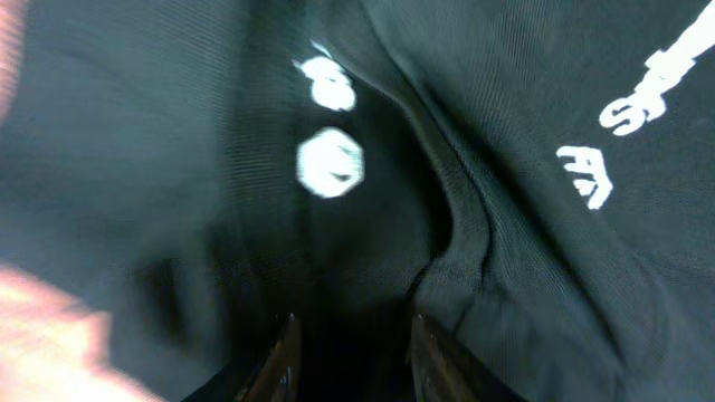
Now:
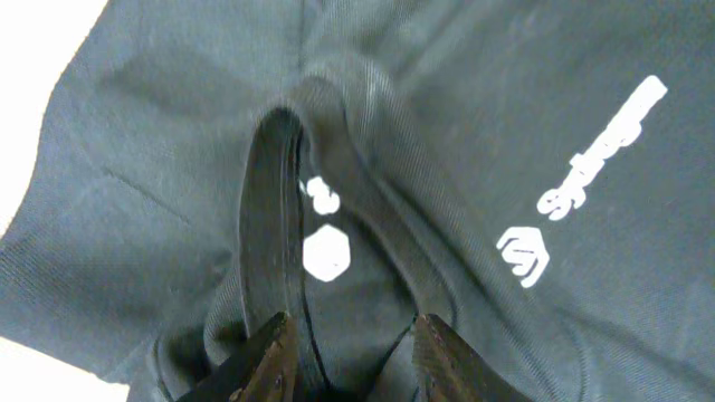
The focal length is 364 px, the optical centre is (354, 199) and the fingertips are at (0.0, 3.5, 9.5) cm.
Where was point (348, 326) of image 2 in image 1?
[360, 248]
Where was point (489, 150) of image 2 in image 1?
[542, 44]
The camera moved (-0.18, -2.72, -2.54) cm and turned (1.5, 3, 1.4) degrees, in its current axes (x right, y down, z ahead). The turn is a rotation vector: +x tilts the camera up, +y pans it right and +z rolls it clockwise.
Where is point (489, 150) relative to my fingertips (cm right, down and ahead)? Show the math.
Same point in image 1: (542, 44)
Lens distortion: small
Corrected for the turn = (542, 44) rotated by (-1.5, -3, -1.4) degrees = (513, 55)
Disparity in y = 55 - 150 = -95 px
Pixels from centre = 55 - 199 = -144 px
Depth = (focal length · move down - pixels from centre · move ahead) / disparity = (364 · (-2.72) - (-144) · (-2.54)) / (-95) = (-990.08 - 365.76) / (-95) = -1355.84 / (-95) = 14.3 cm
Right of the camera = (x - centre x) · depth / focal length = (489 - 354) · 14.3 / 364 = 5.3 cm
Down from the camera = (y - centre y) · depth / focal length = (150 - 199) · 14.3 / 364 = -1.9 cm
From the fingertips = (right, down, depth) - fingertips = (5.3, -1.9, 14.3) - (0.0, 3.5, 9.5) = (5.3, -5.4, 4.8) cm
Between the fingers? no
